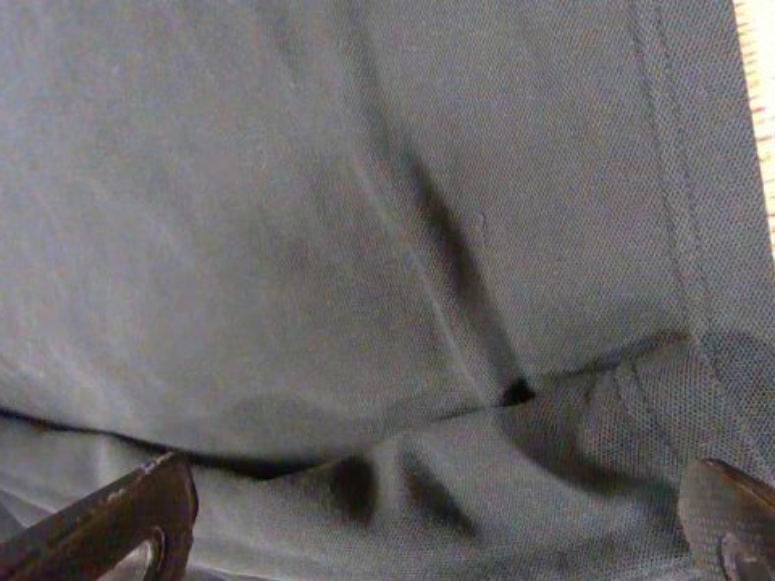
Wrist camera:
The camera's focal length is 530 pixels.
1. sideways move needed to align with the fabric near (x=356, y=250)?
That's 2.8 cm left.
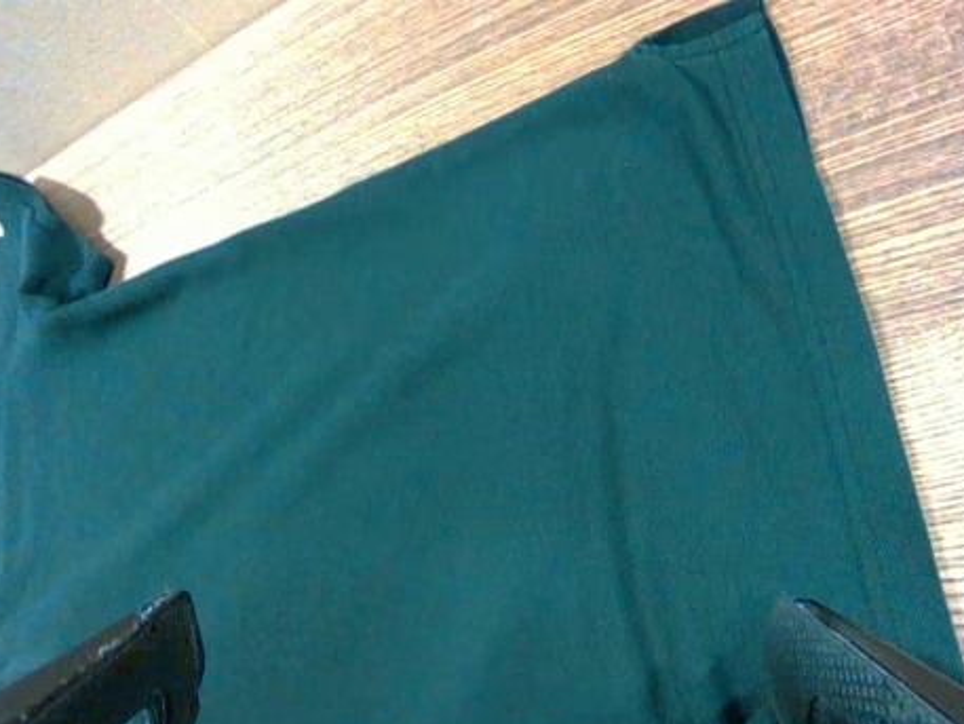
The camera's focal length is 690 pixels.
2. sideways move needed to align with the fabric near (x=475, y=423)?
That's 1.0 cm left.
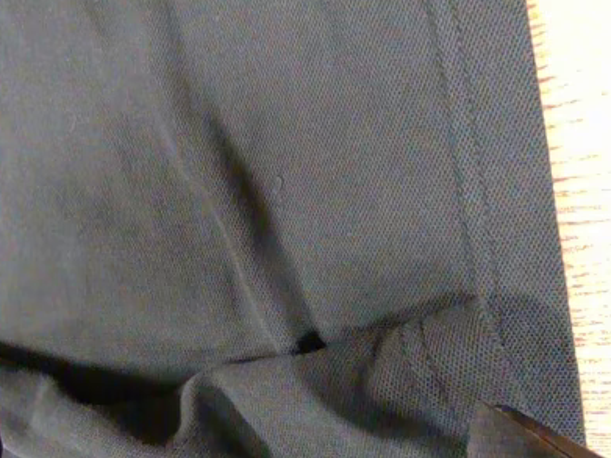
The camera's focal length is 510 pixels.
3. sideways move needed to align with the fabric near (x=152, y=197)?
That's 3.0 cm left.
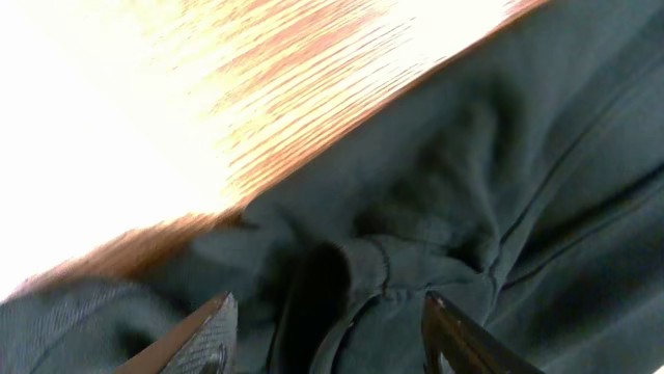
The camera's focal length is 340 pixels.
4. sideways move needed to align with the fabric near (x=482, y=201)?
That's 6.7 cm right.
